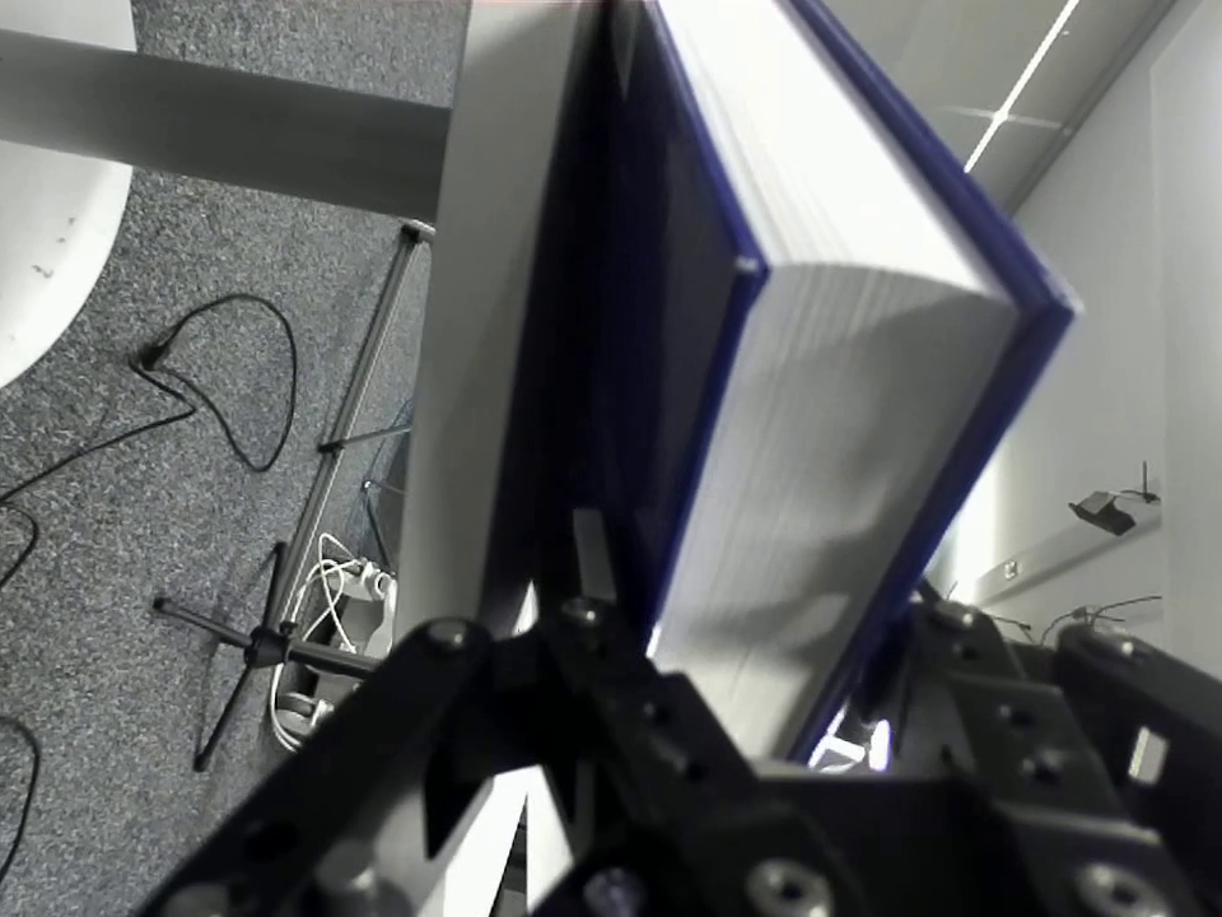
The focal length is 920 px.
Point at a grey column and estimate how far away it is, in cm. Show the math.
Location: (343, 148)
Edge pixels: (177, 172), (196, 64)
Span in the image = √((196 - 177)² + (172 - 64)²) = 110 px
Real span ≈ 8.4 cm
Distance from the camera = focal length · real span / span in the image = 920 · 8.4 / 110 = 70.3 cm
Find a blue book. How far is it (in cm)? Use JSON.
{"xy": [835, 307], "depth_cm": 10.9}
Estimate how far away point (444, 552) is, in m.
0.219
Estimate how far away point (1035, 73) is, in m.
4.247
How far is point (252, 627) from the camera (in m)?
1.704
